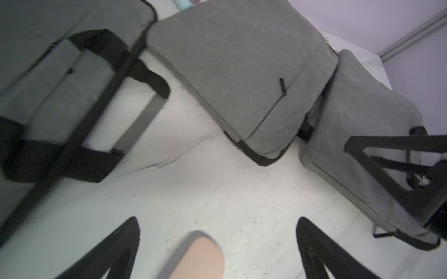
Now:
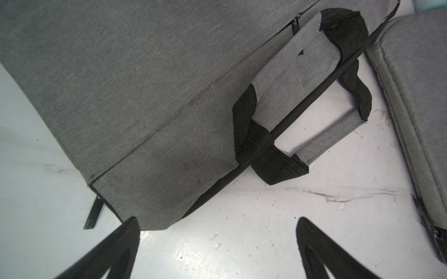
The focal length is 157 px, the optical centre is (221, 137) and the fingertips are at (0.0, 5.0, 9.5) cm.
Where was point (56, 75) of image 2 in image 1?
out of view
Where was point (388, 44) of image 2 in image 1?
[152, 42]
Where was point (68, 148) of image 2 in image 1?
out of view
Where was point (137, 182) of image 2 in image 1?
out of view
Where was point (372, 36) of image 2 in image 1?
[140, 40]
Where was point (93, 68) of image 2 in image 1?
out of view
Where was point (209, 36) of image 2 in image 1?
out of view
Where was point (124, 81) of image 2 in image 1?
out of view
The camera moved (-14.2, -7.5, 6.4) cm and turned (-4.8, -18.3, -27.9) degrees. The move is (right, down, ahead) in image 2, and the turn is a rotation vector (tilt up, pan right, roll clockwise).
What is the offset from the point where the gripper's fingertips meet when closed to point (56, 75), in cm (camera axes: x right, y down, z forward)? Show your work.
Match in image 1: out of view, so can't triangulate
Depth by eye: about 12.6 cm
Right of the camera: about -13.3 cm
Down from the camera: about -4.7 cm
From the fingertips = (right, down, depth) - fingertips = (-13.3, -4.7, 12.6) - (0.0, 5.0, 9.5) = (-13.3, -9.7, 3.1) cm
Would the fingertips close on that exact spot? no
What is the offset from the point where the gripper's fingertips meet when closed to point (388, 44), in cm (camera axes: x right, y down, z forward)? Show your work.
Match in image 1: (152, 42)
Lens distortion: small
Corrected for the turn = (152, 42) rotated by (4.8, 18.3, 27.9) degrees = (257, 17)
Parallax in x = 257 - 388 = -131 px
Pixels from centre = 257 - 221 = 36 px
Depth = (focal length * move right - pixels from centre * move ahead) / parallax = (157 * (-14.2) - 36 * 6.4) / (-131) = (-2229.4 - 230.4) / (-131) = -2459.8 / (-131) = 18.8 cm
Right of the camera: about 20.2 cm
Down from the camera: about -10.5 cm
From the fingertips = (right, down, depth) - fingertips = (20.2, -10.5, 18.8) - (0.0, 5.0, 9.5) = (20.2, -15.5, 9.3) cm
Would the fingertips close on that exact spot? no
